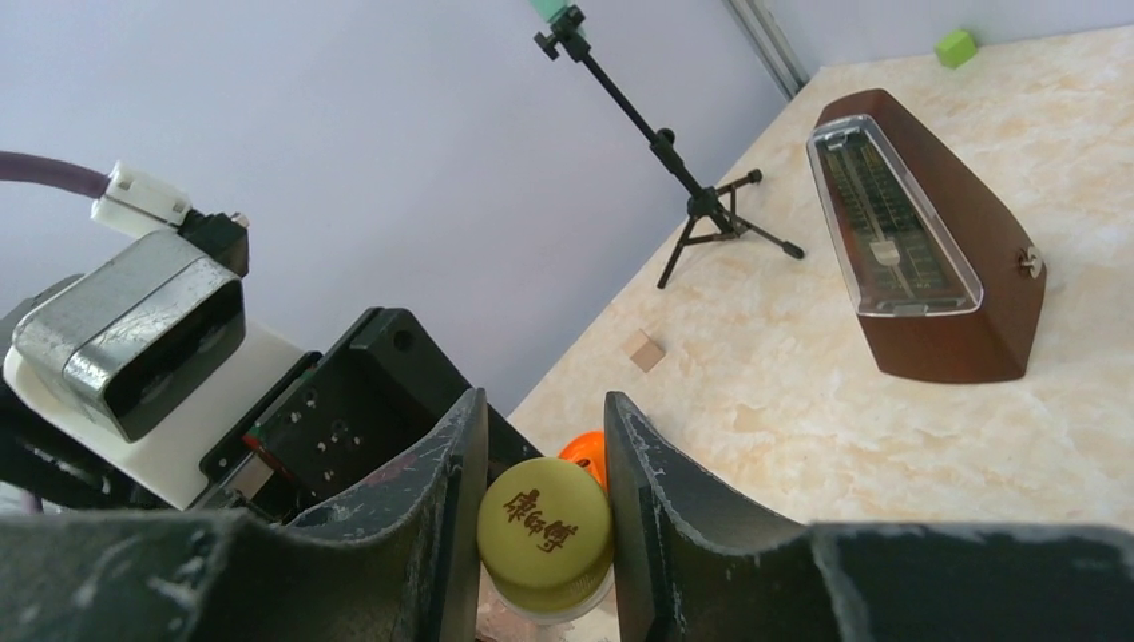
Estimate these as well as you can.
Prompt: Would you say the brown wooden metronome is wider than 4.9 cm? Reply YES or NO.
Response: YES

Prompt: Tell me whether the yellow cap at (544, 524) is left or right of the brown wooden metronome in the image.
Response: left

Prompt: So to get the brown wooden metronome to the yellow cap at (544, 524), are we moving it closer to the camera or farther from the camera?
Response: closer

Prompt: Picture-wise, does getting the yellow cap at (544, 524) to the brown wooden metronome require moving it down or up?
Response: up

